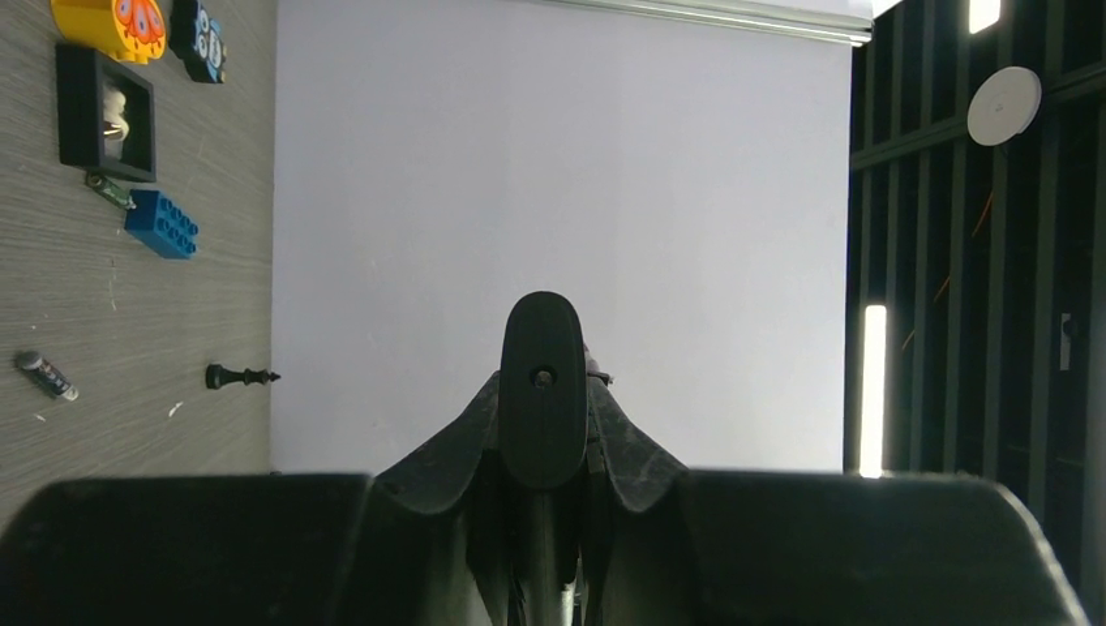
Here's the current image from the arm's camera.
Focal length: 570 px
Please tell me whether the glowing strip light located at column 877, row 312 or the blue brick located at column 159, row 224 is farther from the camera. The glowing strip light is the farther one.
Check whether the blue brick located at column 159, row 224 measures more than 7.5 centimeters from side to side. No.
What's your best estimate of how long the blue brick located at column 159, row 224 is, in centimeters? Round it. Probably 6 centimeters.
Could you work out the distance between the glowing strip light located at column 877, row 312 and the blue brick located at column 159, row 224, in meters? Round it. That's roughly 2.67 meters.
